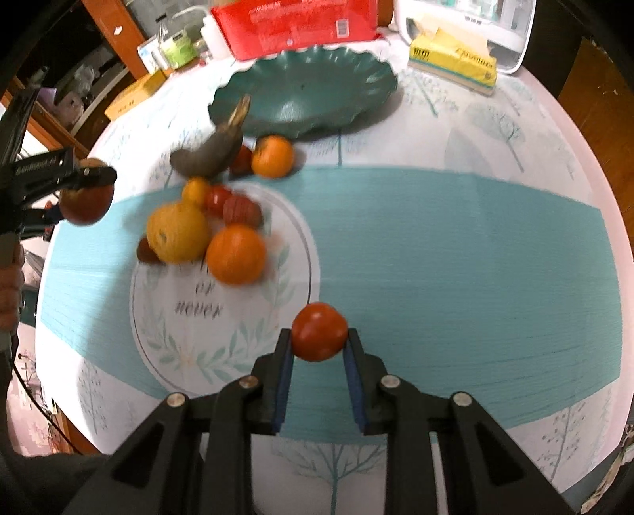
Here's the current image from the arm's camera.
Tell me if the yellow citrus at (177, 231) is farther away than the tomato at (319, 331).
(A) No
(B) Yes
(B)
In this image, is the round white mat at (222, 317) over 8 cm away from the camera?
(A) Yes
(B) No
(A)
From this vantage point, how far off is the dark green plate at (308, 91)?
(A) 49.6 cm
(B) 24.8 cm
(B)
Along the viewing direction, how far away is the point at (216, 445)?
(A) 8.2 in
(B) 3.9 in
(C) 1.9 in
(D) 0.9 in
(C)
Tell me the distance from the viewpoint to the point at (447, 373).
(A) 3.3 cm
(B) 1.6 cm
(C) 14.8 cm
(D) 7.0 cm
(C)
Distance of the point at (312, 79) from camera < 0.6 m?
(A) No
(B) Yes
(B)
